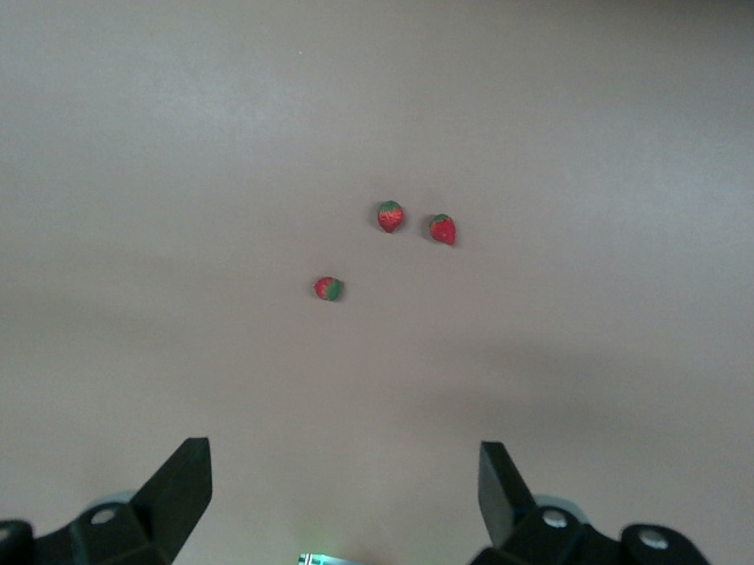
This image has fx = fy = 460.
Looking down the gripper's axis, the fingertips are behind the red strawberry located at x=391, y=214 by 16 inches.
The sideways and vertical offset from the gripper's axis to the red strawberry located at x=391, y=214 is 1 inch right and 4 inches up.
